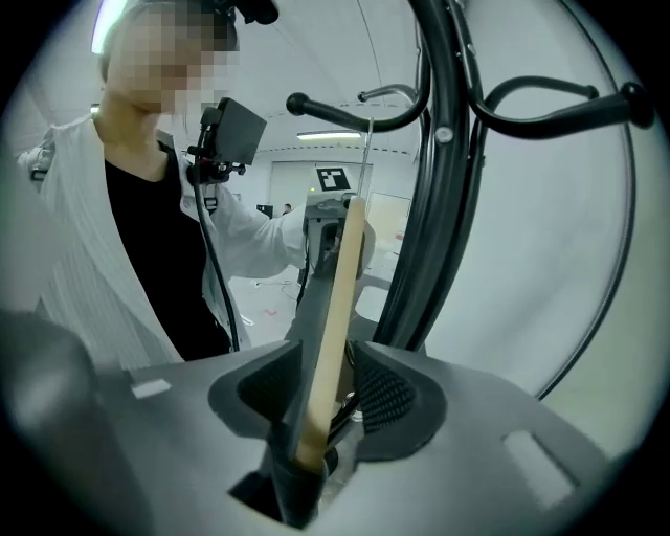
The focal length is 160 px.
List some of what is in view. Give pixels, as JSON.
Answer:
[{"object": "hook", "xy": [382, 94]}]

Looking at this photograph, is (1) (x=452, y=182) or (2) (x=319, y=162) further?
(2) (x=319, y=162)

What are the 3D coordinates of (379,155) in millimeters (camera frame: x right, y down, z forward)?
(1219, -2965, 3654)

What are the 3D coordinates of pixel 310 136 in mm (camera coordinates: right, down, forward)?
(-465, -2548, 2589)

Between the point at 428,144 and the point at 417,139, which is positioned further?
the point at 417,139

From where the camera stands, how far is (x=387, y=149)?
11.157ft

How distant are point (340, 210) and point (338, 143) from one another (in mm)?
4668

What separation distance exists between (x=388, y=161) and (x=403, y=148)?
22.26 inches

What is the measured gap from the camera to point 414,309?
0.431ft

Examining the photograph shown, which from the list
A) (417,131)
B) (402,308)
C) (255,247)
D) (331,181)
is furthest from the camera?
(417,131)

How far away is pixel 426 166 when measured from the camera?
4.05 inches

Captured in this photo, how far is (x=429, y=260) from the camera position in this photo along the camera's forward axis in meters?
0.12

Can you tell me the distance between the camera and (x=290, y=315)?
79.10 inches

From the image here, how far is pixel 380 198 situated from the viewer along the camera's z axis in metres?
3.55

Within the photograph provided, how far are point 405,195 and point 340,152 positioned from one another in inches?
88.94

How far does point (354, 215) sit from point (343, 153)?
5.03 m

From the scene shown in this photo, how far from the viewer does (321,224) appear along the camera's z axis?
0.25 metres

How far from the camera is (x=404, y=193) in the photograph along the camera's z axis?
3.63 meters
